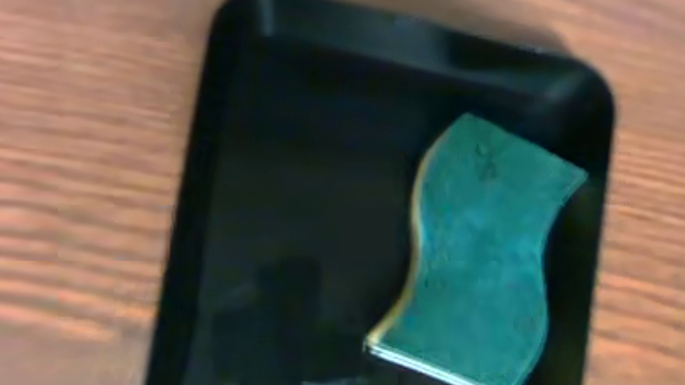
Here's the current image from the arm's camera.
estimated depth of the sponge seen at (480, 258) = 25 centimeters.
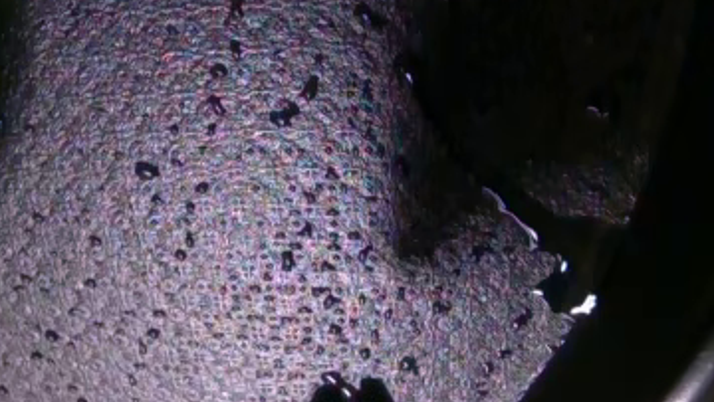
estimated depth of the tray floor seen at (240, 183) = 11 centimeters.
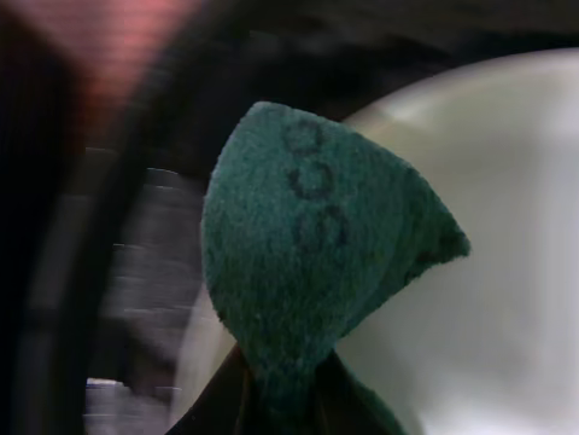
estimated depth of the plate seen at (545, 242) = 11 centimeters.
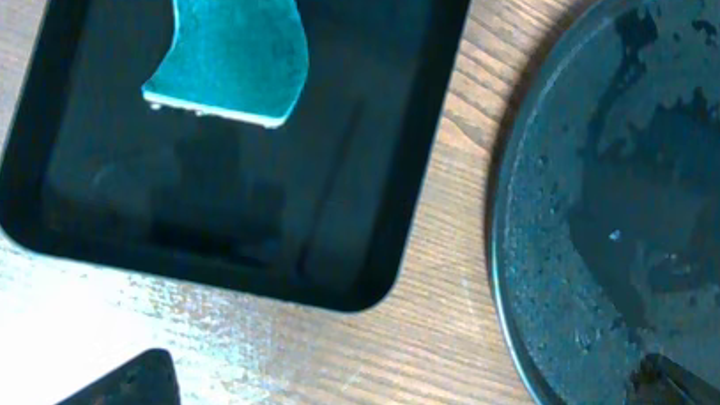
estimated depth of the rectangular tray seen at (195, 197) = 31 centimeters.
